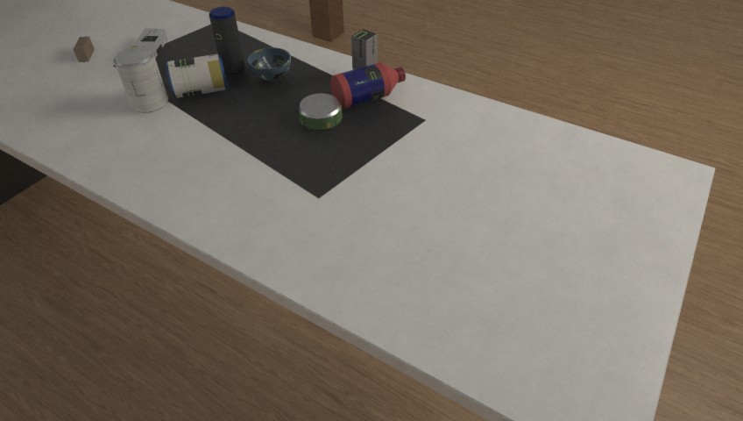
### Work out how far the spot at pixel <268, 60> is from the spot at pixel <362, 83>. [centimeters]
26.9

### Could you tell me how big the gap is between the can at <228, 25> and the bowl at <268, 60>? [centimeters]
2.5

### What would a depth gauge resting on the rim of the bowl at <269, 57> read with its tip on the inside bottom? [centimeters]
4.2

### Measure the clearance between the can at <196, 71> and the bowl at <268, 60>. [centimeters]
5.3

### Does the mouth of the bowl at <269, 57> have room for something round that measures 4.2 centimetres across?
yep

